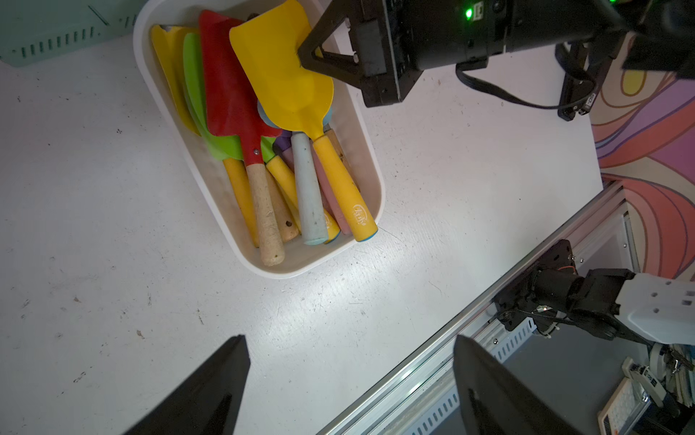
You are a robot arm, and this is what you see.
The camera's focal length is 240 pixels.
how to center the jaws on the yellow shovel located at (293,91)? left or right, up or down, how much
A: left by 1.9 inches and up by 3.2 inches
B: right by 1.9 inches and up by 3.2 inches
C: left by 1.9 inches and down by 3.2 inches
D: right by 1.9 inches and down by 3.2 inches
A
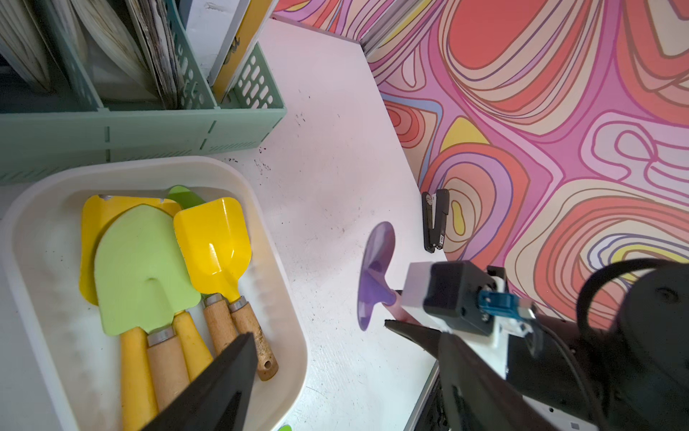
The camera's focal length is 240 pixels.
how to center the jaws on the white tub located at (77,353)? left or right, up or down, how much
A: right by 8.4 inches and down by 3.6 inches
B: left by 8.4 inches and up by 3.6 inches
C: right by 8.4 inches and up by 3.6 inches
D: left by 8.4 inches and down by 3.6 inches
D
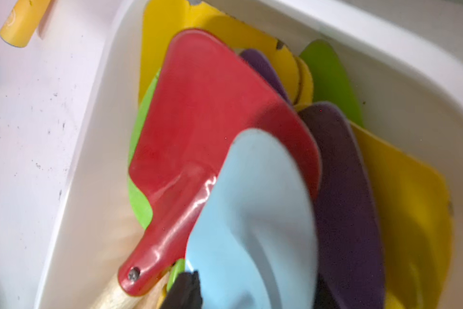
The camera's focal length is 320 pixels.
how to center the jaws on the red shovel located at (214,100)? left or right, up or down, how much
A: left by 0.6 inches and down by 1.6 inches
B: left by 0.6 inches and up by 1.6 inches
B
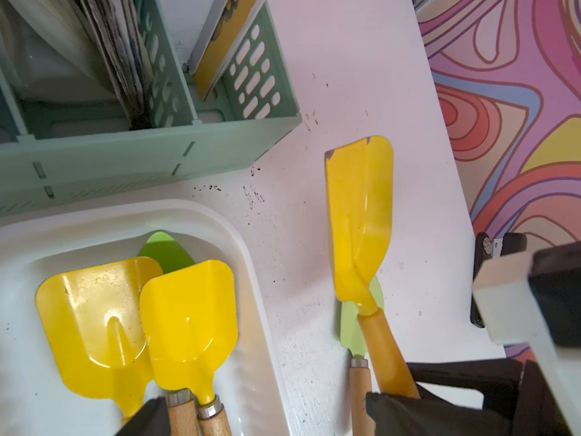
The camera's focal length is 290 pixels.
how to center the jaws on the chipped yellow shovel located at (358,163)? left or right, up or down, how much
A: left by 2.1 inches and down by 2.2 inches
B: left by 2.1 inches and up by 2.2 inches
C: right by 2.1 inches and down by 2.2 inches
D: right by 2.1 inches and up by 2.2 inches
D
